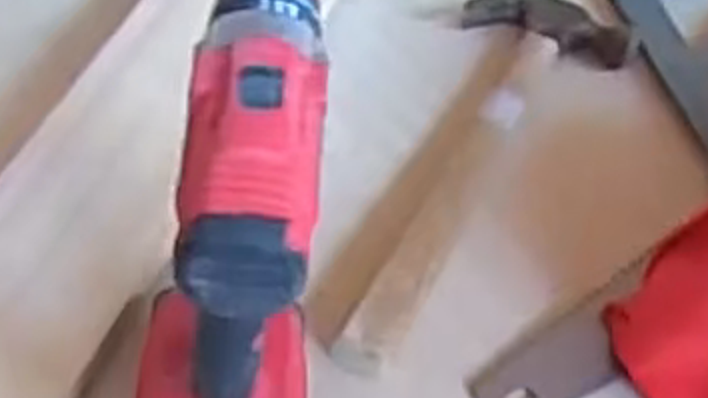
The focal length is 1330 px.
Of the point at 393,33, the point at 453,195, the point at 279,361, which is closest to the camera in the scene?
the point at 279,361

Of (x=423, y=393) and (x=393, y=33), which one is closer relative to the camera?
(x=423, y=393)

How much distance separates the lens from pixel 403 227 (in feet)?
2.358

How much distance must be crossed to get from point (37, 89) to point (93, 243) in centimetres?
15.3

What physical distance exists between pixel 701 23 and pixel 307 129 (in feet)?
1.463

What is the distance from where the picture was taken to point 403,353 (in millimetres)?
672

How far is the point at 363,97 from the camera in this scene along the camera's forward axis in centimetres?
77.1

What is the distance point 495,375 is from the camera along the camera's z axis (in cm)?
67.4

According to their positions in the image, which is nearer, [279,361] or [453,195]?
[279,361]

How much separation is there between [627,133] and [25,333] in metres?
0.355

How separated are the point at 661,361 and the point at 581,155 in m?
0.154

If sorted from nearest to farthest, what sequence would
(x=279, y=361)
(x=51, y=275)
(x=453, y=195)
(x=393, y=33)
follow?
(x=279, y=361) → (x=51, y=275) → (x=453, y=195) → (x=393, y=33)

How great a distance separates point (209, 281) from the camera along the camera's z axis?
1.528 feet

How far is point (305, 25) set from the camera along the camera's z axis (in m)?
0.527

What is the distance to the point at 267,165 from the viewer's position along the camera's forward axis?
0.474 metres

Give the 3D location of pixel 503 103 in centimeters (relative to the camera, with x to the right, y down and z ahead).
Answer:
(8.6, -5.6, 78.1)

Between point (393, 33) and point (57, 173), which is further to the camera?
point (393, 33)

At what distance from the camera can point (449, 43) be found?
81.5 centimetres

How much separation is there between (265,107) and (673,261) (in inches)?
9.41

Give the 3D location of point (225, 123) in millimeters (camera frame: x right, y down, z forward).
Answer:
(-47, -28, 483)

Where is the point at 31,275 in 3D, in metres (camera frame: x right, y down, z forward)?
(-0.162, 0.038, 0.658)

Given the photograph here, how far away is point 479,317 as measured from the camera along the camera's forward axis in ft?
2.267

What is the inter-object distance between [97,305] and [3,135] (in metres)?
0.163
